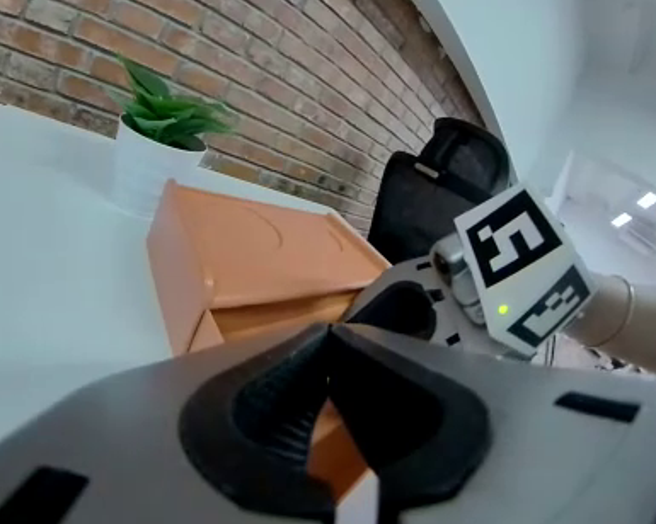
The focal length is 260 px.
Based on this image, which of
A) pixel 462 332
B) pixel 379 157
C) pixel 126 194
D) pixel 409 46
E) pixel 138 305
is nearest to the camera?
pixel 462 332

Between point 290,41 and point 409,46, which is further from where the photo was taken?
point 409,46

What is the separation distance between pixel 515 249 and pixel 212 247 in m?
0.21

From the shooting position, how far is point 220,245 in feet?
0.65

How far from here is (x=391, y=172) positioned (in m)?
0.82

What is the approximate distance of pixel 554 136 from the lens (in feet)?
5.76

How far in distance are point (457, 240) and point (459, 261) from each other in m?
0.02

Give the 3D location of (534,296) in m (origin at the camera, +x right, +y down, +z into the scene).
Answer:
(0.108, 0.024, 0.118)

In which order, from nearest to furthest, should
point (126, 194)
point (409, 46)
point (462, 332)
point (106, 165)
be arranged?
point (462, 332), point (126, 194), point (106, 165), point (409, 46)

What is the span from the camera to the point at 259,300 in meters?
0.18

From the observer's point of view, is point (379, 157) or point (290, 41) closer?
point (290, 41)

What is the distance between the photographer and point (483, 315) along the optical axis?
15.8cm

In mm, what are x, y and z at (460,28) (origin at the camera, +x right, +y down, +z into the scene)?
(445, -727, 549)

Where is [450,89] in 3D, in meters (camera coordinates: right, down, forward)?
(0.553, -0.732, 0.890)

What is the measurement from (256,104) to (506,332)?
0.68 m

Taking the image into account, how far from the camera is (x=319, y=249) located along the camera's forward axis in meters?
0.30

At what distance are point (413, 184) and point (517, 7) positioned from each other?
0.99m

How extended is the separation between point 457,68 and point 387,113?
1.243ft

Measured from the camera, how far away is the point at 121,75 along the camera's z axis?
35.7 cm

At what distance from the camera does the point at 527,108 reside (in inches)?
45.39

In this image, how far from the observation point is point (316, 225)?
0.35 m

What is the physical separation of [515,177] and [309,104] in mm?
1924

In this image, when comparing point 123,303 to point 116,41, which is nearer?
point 123,303
